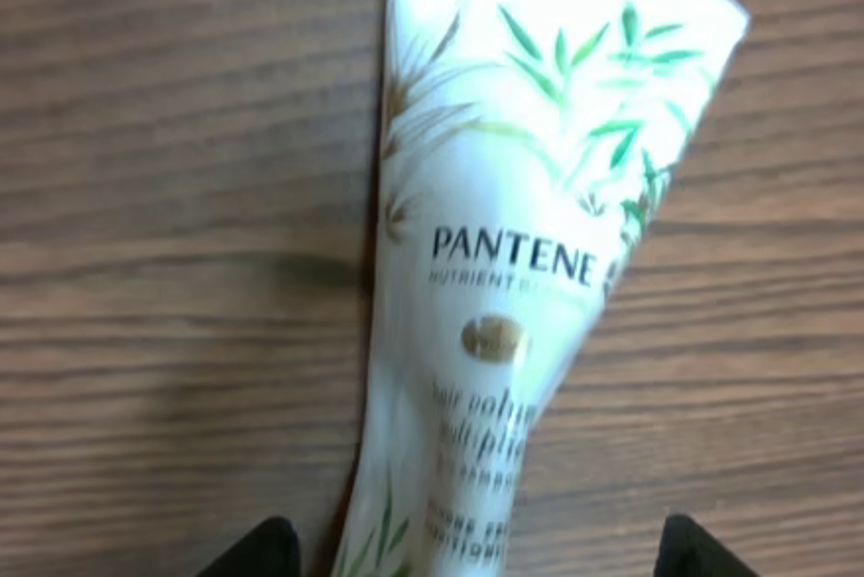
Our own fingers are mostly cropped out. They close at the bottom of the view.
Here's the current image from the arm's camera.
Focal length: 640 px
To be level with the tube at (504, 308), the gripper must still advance 3.5 cm.
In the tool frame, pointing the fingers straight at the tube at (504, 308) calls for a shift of 0.8 cm right and 2.4 cm up.
